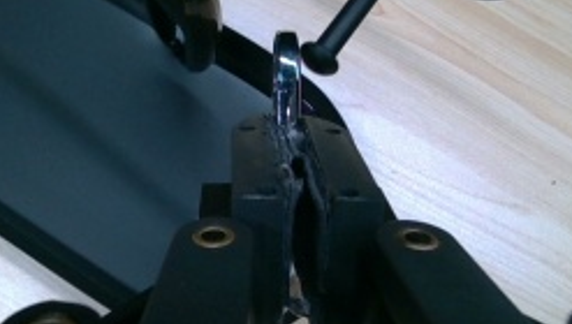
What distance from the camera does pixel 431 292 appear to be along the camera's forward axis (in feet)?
0.210

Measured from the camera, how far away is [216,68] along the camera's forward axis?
0.965 ft

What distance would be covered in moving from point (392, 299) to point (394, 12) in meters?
0.281

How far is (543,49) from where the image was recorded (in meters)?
0.328

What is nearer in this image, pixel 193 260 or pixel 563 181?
pixel 193 260

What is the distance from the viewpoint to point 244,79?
0.967 ft

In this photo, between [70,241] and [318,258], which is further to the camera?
[70,241]

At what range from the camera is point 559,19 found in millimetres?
334

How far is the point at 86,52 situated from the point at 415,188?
208 millimetres

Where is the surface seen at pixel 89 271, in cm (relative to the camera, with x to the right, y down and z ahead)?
(-10.5, 5.9, 26.4)

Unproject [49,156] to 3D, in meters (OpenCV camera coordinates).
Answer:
(-0.133, -0.003, 0.273)

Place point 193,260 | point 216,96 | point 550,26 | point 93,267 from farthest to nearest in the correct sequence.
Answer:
point 550,26 > point 216,96 > point 93,267 > point 193,260

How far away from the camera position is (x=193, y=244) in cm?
7.2

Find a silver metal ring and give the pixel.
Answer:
[286, 77]

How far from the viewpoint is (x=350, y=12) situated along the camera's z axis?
0.334 ft

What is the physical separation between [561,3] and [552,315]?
0.642 ft

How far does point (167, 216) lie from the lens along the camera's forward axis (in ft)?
0.903

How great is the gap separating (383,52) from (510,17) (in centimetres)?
8.9
